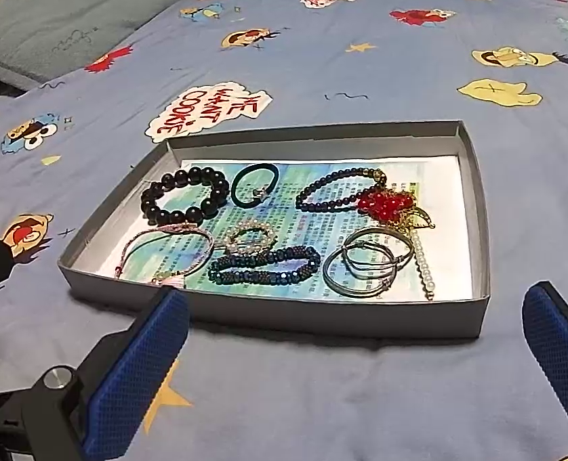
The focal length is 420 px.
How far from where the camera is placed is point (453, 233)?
0.268 meters

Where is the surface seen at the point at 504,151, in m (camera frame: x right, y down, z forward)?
(0.194, -0.067, 0.327)

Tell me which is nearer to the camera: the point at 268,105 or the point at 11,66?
the point at 268,105

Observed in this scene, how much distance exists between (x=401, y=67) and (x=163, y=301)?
510 millimetres

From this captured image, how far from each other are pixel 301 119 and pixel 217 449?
0.349 m

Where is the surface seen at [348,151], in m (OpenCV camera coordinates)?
(0.056, -0.070, 0.361)

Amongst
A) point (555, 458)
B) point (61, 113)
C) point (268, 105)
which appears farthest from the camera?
point (61, 113)

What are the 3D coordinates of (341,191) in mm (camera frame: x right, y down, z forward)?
(46, -32, 335)

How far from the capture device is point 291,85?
52.7cm

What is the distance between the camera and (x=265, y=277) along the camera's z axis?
10.94 inches

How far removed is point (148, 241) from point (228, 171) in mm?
104

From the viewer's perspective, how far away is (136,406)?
85 mm

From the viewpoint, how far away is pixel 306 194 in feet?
1.113

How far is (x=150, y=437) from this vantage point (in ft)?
0.702

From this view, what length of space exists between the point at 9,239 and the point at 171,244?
211 mm

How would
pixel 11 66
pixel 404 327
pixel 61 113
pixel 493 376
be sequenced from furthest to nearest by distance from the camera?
pixel 11 66, pixel 61 113, pixel 404 327, pixel 493 376

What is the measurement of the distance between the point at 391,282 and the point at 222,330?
0.108 meters

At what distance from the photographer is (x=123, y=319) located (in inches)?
10.88

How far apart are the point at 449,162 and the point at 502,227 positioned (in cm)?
8.8

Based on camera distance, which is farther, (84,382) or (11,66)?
(11,66)

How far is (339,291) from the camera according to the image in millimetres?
256

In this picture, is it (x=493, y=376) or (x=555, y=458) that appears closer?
(x=555, y=458)

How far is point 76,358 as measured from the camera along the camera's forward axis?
25.6cm
